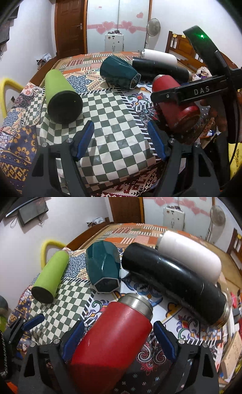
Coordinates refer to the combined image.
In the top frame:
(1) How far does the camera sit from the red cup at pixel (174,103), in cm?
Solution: 12.2
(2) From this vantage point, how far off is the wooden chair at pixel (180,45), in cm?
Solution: 118.2
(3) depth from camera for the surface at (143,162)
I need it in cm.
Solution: 10.6
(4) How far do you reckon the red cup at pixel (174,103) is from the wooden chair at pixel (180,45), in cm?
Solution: 168.1
